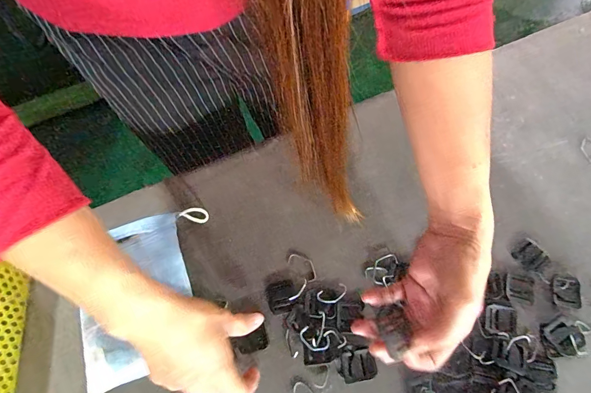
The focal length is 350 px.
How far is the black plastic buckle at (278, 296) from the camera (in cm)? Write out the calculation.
Edge pixels: (279, 280), (279, 314)
Actual size ≈ 3.8 cm
Size in pixels = 314 - 280 = 34 px
Distance from the camera = focal length * actual size / size in pixels = 350 * 3.8 / 34 = 39.1 cm
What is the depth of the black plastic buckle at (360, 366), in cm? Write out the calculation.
Edge pixels: (336, 366), (377, 366)
Actual size ≈ 4.1 cm
Size in pixels = 377 - 336 = 41 px
Distance from the camera = focal length * actual size / size in pixels = 350 * 4.1 / 41 = 35.0 cm
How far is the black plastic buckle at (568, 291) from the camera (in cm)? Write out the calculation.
Edge pixels: (566, 274), (566, 307)
Actual size ≈ 3.6 cm
Size in pixels = 307 - 274 = 33 px
Distance from the camera = focal length * actual size / size in pixels = 350 * 3.6 / 33 = 38.2 cm
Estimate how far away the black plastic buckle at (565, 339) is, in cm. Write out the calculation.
Edge pixels: (540, 337), (585, 337)
Actual size ≈ 4.6 cm
Size in pixels = 585 - 540 = 45 px
Distance from the camera = focal length * actual size / size in pixels = 350 * 4.6 / 45 = 35.8 cm
